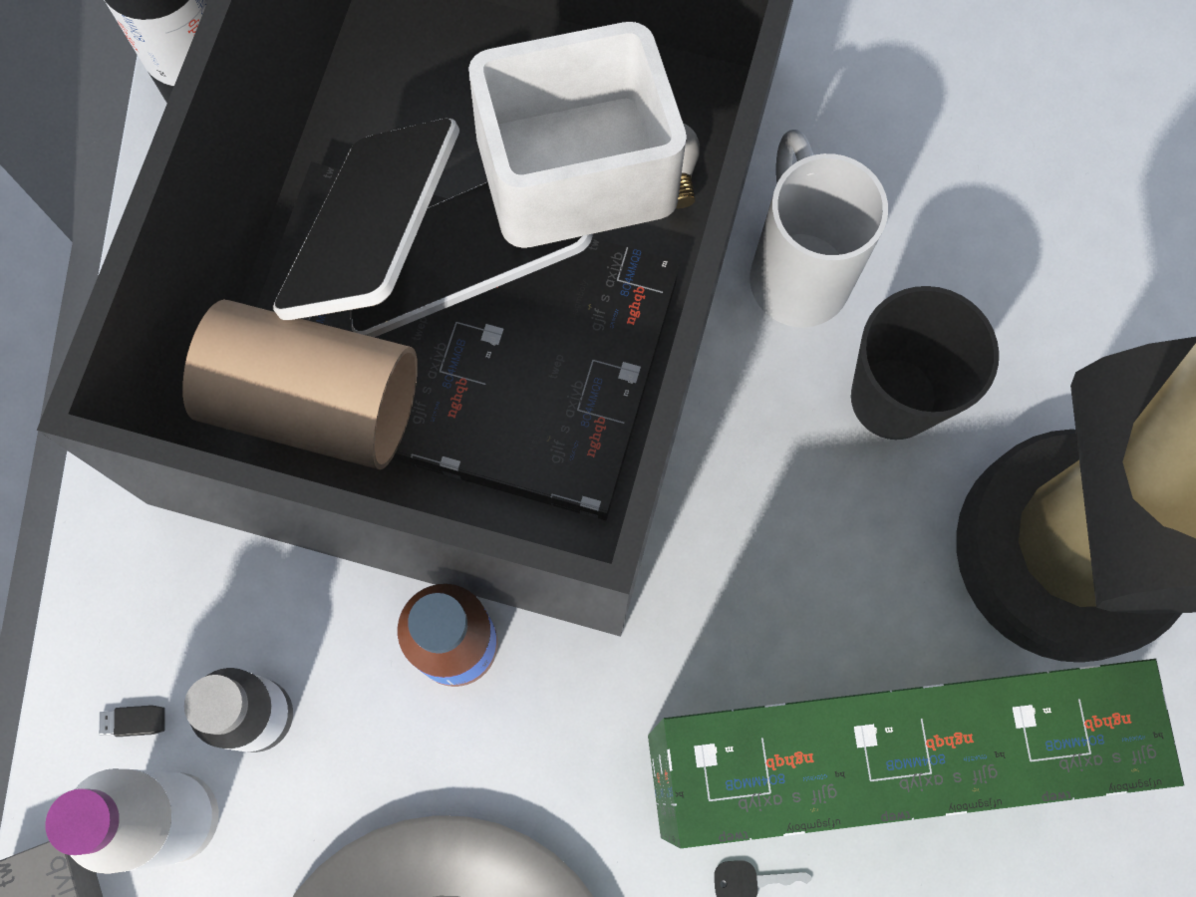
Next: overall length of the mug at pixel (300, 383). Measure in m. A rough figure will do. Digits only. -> 0.13
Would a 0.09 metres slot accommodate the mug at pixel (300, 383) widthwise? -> yes
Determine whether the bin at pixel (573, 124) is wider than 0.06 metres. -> yes
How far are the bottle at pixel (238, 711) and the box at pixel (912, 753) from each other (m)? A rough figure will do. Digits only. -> 0.34
